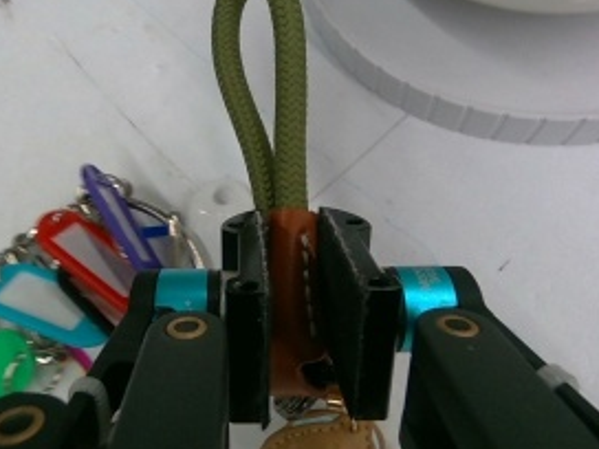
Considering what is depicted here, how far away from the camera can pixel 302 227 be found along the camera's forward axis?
11.3 cm

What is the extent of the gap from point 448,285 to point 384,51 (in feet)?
0.33

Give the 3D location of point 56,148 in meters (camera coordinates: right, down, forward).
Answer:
(-0.095, -0.030, 0.176)

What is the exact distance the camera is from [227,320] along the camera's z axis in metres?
0.08

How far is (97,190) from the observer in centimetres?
13.4

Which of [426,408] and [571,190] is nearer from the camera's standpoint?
[426,408]

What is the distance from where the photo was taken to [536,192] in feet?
0.51

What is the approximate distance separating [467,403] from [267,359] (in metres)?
0.04

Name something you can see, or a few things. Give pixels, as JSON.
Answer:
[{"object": "dangling tagged key ring", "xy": [64, 289]}]

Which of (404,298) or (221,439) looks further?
(404,298)

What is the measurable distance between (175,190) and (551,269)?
12.1 cm

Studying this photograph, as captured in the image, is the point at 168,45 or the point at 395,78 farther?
the point at 168,45

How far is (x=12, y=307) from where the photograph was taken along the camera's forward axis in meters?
0.14

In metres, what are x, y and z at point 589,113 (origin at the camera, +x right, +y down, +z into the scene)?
(0.081, -0.032, 0.146)

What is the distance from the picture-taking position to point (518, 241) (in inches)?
5.95

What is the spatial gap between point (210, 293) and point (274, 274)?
0.03 metres

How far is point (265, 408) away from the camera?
0.08 metres

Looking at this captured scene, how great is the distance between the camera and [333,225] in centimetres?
10.1
